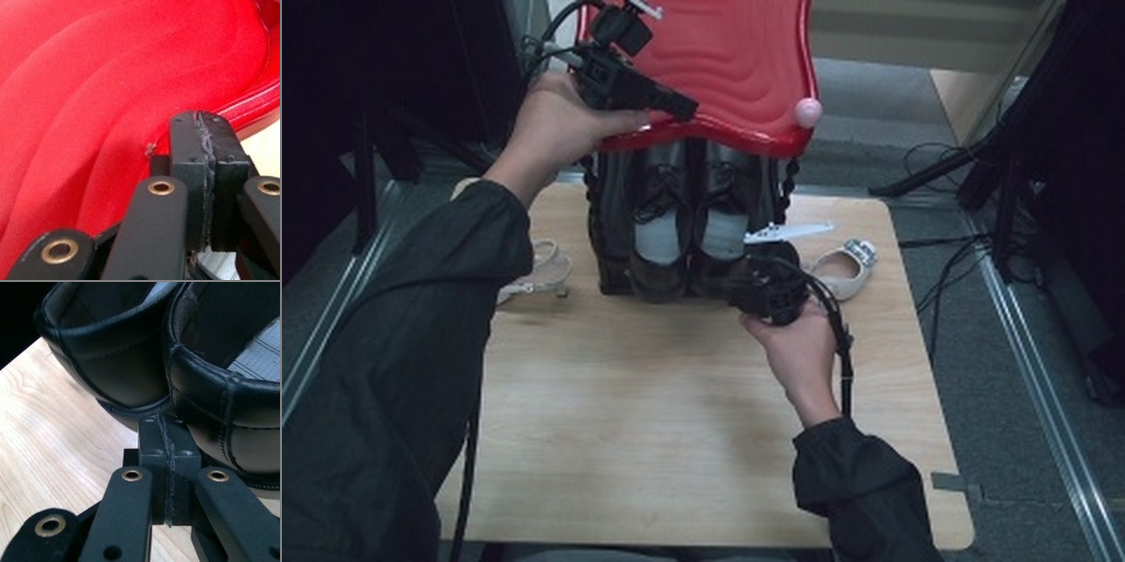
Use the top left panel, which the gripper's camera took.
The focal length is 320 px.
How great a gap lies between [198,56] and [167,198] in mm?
97

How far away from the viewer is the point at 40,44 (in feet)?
0.37

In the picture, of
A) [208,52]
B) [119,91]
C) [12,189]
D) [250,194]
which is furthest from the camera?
[208,52]

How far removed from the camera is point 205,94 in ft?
0.47

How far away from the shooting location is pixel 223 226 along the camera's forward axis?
84mm

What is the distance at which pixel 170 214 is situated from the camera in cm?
6.4

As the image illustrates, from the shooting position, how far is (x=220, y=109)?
0.13 meters

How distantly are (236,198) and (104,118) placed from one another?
0.06 meters

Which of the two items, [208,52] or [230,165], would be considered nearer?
[230,165]

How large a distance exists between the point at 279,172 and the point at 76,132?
1.493 ft

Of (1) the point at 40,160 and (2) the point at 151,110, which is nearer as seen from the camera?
(1) the point at 40,160

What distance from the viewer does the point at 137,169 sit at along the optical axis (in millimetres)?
118

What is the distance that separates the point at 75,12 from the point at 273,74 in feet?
0.32

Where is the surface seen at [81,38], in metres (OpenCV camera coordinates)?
(-0.022, -0.038, 0.120)

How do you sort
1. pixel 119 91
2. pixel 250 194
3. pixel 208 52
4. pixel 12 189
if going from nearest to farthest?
pixel 250 194, pixel 12 189, pixel 119 91, pixel 208 52

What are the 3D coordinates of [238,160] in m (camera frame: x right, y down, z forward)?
(0.025, 0.005, 0.078)

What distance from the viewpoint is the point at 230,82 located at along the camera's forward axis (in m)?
0.15

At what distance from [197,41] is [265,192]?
0.10 metres

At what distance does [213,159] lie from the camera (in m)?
0.08

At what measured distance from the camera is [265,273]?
0.07 m

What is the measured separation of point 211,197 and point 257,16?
0.453 feet

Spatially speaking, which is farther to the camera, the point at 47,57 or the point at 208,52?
the point at 208,52

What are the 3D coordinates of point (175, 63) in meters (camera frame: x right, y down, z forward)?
(0.016, -0.034, 0.140)
